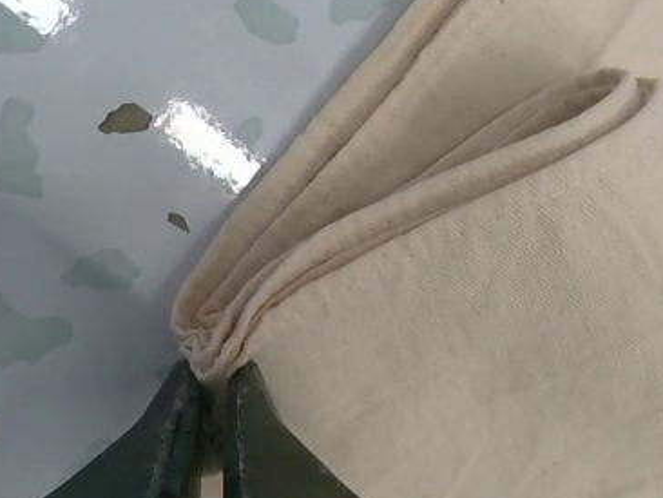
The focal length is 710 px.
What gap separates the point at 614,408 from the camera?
0.574ft

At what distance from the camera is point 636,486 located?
0.609 feet

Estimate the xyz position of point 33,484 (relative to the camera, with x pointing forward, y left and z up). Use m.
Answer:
(0.146, 0.064, -0.051)

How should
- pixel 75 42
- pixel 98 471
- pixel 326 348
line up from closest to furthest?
pixel 98 471 → pixel 75 42 → pixel 326 348

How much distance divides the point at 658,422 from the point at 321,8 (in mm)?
127

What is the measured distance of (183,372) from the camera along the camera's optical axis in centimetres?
13.3

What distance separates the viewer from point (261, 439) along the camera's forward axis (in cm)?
10.0

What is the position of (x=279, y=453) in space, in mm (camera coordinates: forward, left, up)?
(95, 7, -28)

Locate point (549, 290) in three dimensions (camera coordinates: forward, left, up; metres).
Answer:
(0.158, -0.047, -0.009)

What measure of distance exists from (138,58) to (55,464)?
0.088 m

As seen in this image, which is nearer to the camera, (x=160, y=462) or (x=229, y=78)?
(x=160, y=462)

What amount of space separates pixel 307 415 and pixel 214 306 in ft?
0.105

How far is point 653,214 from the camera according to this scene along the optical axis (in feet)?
0.520

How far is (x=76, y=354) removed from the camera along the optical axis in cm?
14.4

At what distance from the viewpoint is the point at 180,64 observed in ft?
0.459

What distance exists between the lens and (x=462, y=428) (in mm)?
168

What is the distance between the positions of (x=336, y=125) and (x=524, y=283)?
0.173 ft

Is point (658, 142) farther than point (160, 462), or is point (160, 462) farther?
point (658, 142)

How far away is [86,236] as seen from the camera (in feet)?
0.459

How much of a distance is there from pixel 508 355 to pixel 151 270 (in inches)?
3.22

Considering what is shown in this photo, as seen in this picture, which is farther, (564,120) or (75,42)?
(564,120)

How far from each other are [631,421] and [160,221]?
122 mm

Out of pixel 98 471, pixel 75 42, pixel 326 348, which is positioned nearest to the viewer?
pixel 98 471
